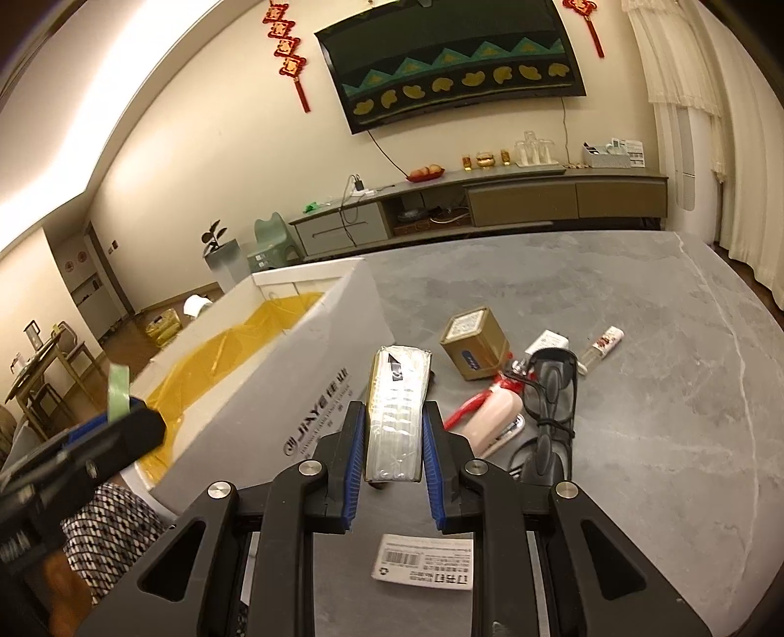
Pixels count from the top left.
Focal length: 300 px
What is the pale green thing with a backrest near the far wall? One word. Chair
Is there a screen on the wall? Yes, there is.
Determine the distance from the thing at (x=472, y=351) to the pink stapler at (x=494, y=416). Roughly is fine. 8 centimeters
Which one is deeper in the image, the long sideboard at (x=479, y=205) or the small tube at (x=599, y=345)? the long sideboard
I need the width of the thing at (x=472, y=351). Roughly is fine. 6 centimeters
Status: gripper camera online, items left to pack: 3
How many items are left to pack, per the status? The status says 3 items are left to pack.
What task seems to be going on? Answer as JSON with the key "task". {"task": "picking up small items from a table, perhaps to put in a box"}
